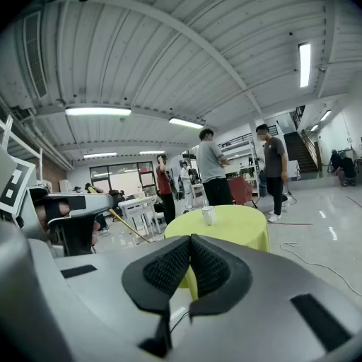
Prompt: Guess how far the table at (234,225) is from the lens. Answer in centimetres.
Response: Estimated at 54.3 cm.

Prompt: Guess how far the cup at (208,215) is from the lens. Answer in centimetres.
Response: Estimated at 59.2 cm.

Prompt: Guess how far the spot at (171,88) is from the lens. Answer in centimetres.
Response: Estimated at 203.8 cm.

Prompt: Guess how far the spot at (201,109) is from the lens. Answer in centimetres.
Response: Estimated at 304.3 cm.

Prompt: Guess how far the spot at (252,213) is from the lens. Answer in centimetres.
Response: Estimated at 62.1 cm.

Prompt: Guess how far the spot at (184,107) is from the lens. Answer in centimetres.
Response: Estimated at 284.5 cm.

